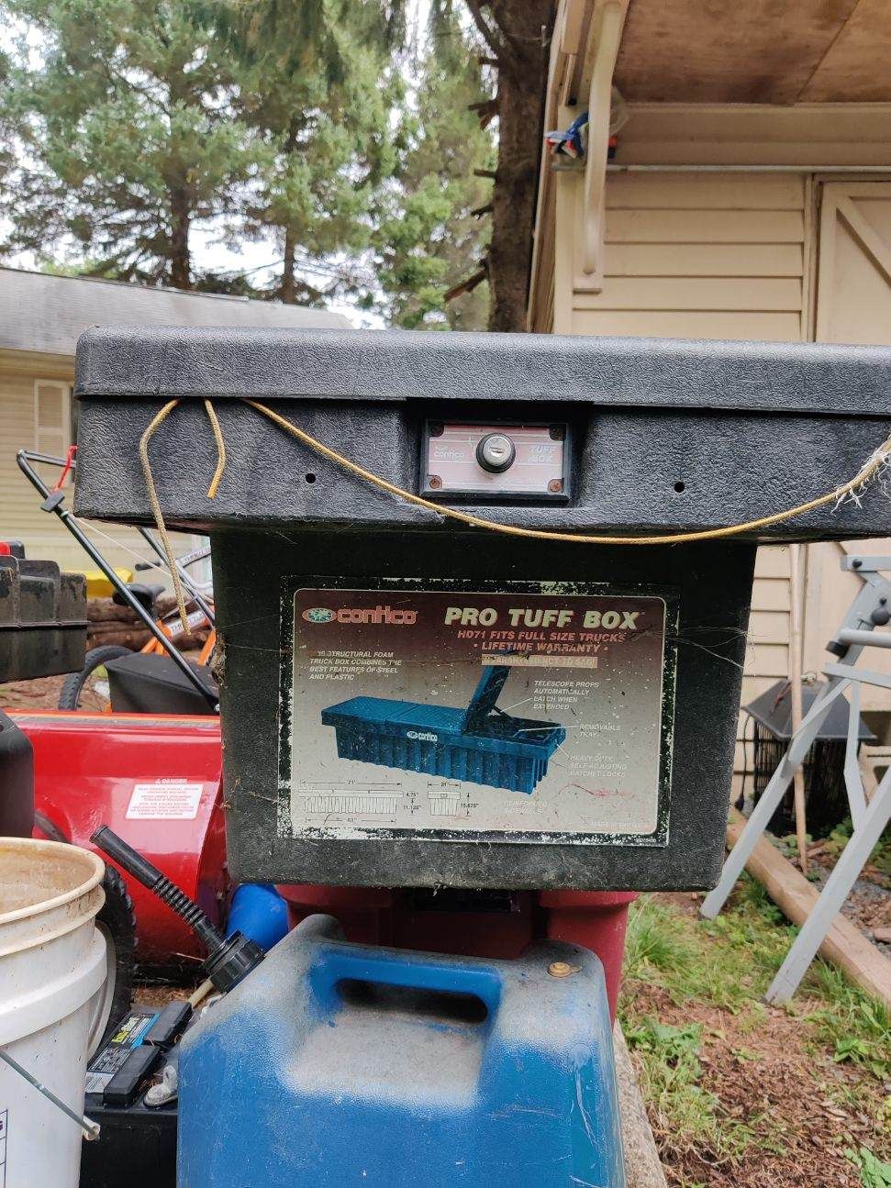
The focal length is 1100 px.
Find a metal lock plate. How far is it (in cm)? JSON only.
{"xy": [495, 460], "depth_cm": 63.3}
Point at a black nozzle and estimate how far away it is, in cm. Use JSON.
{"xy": [188, 910], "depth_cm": 91.4}
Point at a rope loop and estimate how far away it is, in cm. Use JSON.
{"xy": [153, 490], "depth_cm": 62.2}
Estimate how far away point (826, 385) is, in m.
0.625
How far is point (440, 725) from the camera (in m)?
0.689
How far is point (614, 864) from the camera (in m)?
0.696
